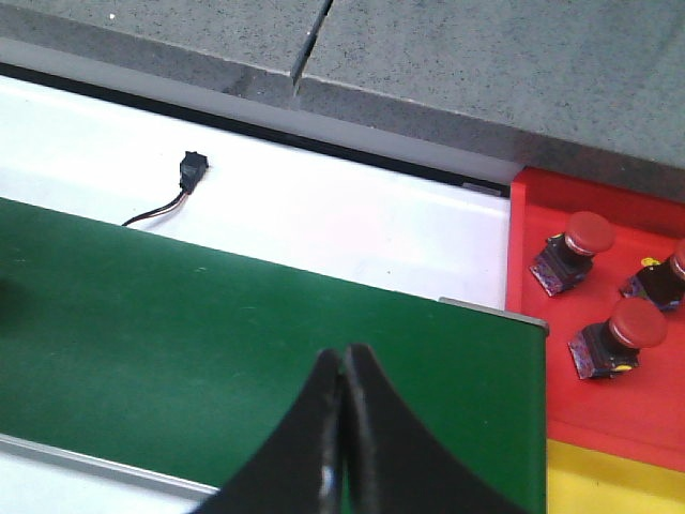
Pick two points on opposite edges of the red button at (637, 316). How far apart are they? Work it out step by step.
True span ≈ 3.6 cm
Edges: (637, 298), (637, 348)
Apparent span = 348 - 298 = 50 px
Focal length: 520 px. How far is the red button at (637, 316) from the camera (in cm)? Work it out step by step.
Distance from the camera = focal length × true span / apparent span = 520 × 3.6 / 50 = 37.4 cm
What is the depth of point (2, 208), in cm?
37.6
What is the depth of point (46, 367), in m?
0.32
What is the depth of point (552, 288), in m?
0.45
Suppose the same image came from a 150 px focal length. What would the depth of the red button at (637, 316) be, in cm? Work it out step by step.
Distance from the camera = focal length × true span / apparent span = 150 × 3.6 / 50 = 10.8 cm
